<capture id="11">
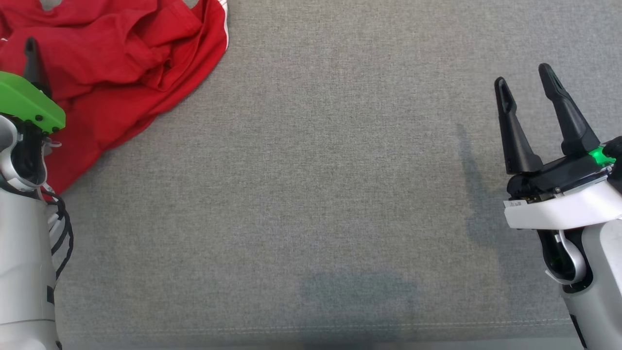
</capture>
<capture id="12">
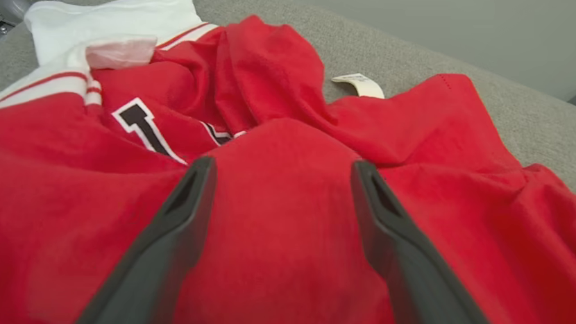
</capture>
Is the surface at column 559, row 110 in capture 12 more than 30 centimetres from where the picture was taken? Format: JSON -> {"result": false}
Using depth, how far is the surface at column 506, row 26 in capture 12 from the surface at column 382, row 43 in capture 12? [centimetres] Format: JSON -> {"result_cm": 37}
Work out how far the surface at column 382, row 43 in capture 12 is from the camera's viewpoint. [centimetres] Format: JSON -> {"result_cm": 21}
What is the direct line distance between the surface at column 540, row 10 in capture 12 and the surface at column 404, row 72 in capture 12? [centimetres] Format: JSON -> {"result_cm": 38}
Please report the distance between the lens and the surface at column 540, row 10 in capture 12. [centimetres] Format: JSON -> {"result_cm": 43}
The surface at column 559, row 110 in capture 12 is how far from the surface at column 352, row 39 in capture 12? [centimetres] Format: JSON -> {"result_cm": 13}
